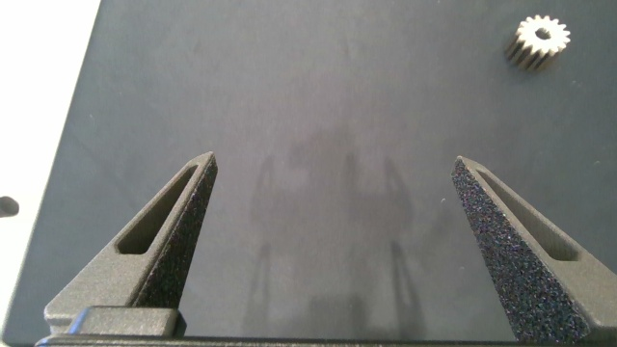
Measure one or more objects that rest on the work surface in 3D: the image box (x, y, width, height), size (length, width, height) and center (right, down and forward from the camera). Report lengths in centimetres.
- small metal gear: [505, 14, 65, 56], [4.1, 4.1, 2.6], [20.7, -11.7, 28.5] cm

